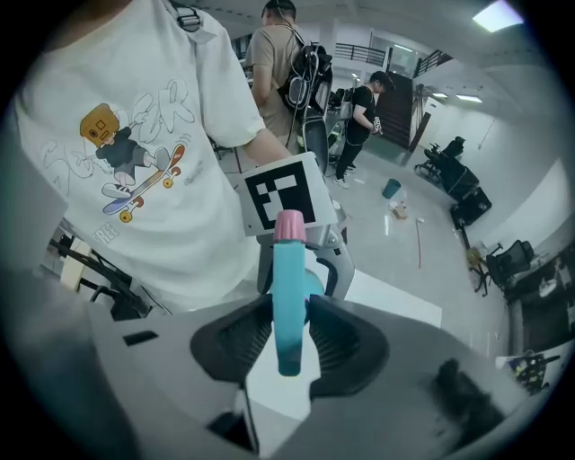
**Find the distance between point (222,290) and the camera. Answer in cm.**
31.4

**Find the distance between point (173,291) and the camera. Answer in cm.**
21.9

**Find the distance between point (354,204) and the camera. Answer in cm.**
195.7

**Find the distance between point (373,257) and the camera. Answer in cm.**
150.6

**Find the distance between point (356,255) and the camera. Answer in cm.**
151.7

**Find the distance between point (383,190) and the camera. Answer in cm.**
219.0

